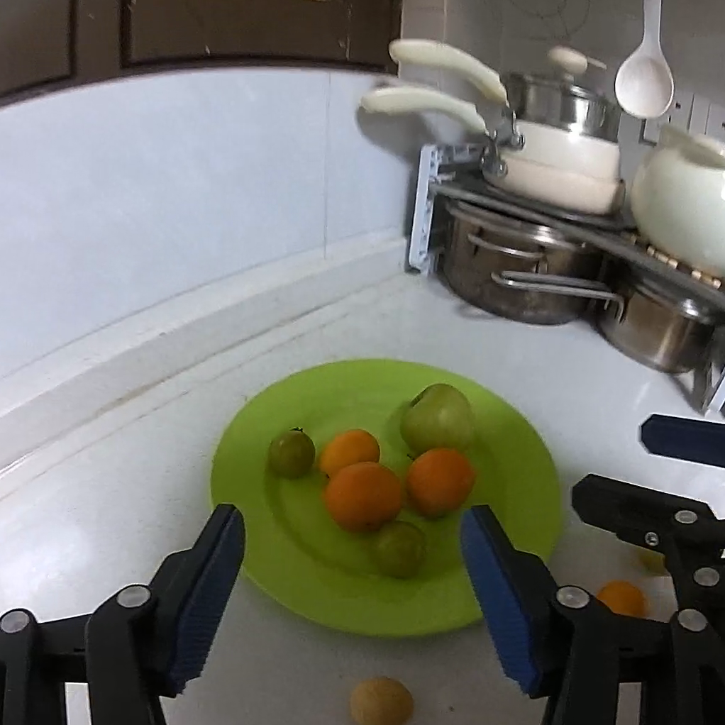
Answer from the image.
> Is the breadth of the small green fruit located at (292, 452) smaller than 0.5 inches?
no
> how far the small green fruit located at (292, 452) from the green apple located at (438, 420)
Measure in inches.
3.6 inches
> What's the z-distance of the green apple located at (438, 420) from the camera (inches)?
10.4 inches
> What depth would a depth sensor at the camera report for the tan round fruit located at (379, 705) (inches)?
6.1 inches
